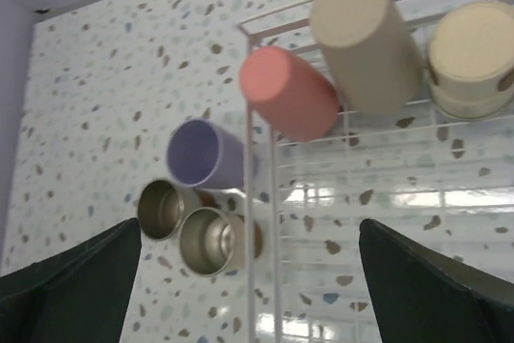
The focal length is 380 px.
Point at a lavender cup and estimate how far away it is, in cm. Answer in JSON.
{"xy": [204, 155], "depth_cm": 47.5}
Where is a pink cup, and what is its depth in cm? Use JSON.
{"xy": [284, 89], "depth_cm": 32.6}
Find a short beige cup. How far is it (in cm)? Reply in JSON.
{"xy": [367, 45], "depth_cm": 27.6}
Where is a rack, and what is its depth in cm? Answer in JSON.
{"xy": [462, 186], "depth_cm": 38.2}
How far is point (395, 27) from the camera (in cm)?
27.6
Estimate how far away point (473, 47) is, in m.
0.274
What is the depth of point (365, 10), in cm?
27.2
